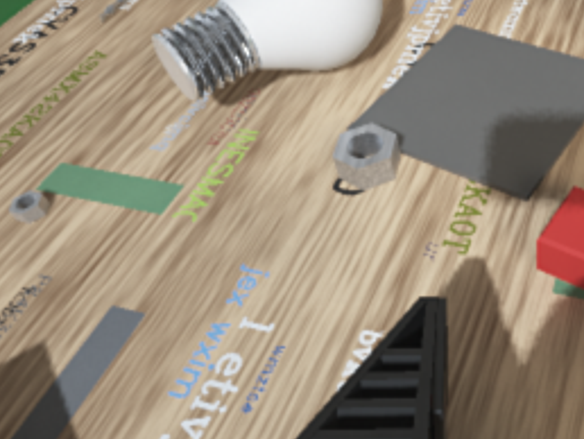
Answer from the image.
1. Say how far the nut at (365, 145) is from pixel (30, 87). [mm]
The distance is about 158 mm.
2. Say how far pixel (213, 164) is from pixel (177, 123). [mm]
The distance is about 31 mm.
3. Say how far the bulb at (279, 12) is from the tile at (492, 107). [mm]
The distance is about 79 mm.
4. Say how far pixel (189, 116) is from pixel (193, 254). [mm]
The distance is about 71 mm.
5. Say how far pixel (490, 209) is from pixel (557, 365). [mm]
The distance is about 57 mm.
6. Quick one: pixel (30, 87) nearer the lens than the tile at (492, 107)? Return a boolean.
false
